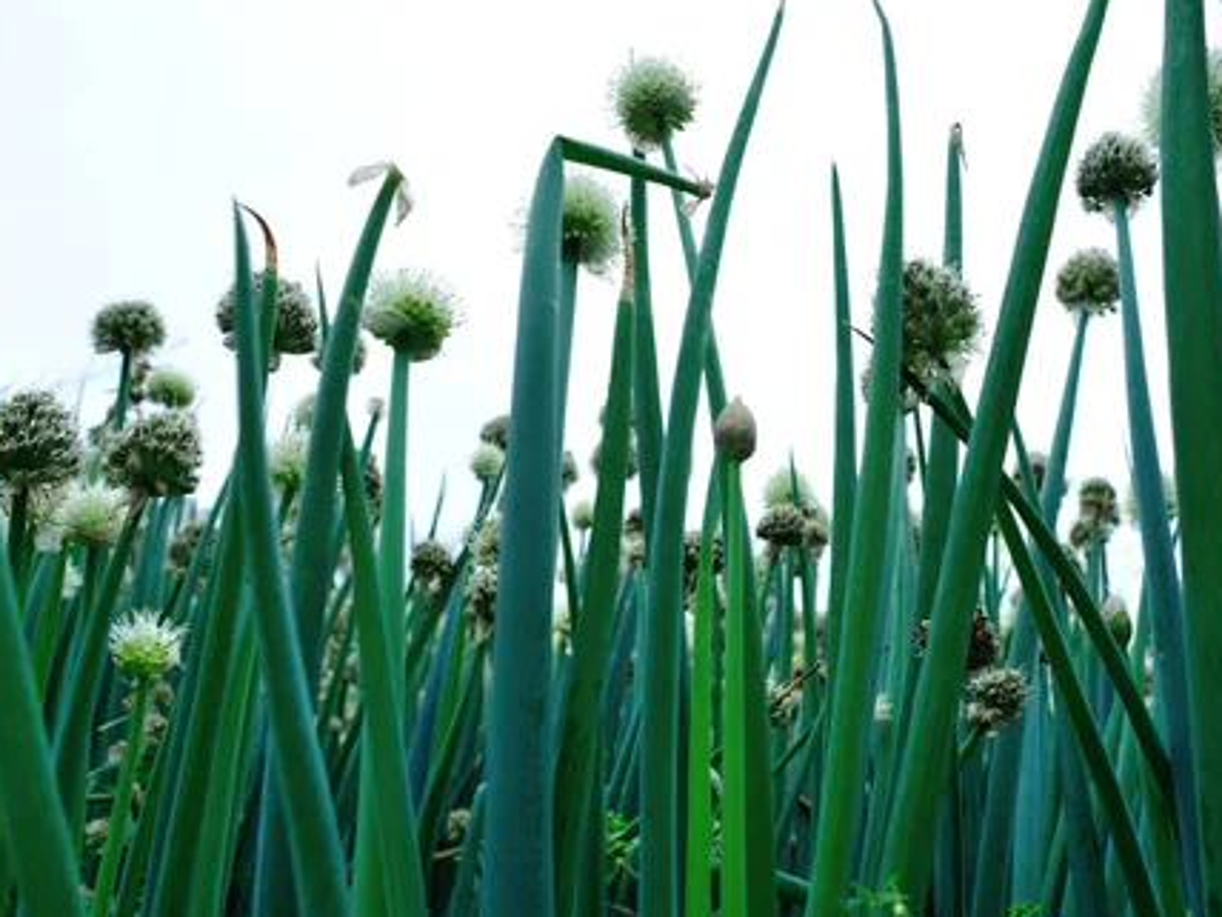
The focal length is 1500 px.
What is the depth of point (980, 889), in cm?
69.1
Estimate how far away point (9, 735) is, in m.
0.390
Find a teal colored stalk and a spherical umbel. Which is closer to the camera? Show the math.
Teal colored stalk: pixel (852, 638), depth ≈ 50.4 cm
Spherical umbel: pixel (32, 444), depth ≈ 70.2 cm
Comparison: 50.4 < 70.2
Closer to the camera: teal colored stalk
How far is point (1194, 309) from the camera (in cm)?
45.4
